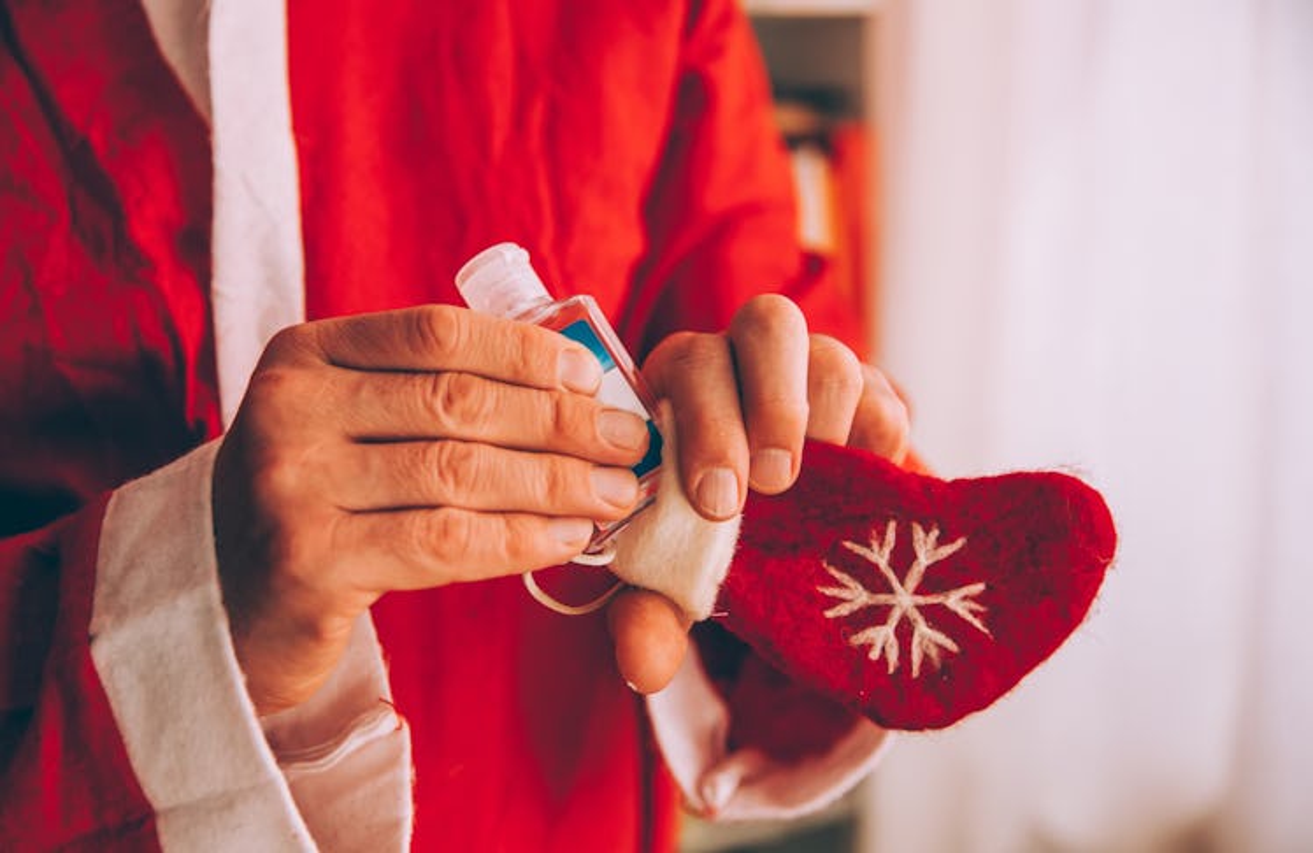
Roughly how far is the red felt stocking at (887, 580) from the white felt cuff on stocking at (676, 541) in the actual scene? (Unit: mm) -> 72 mm
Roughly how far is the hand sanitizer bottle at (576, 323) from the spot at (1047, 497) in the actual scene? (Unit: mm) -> 157 mm
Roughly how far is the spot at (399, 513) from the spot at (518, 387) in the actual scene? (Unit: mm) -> 45 mm
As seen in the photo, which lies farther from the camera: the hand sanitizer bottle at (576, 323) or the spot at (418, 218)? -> The spot at (418, 218)
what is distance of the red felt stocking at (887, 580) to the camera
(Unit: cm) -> 42.0 cm
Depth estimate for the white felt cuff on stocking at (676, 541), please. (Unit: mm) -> 396 mm
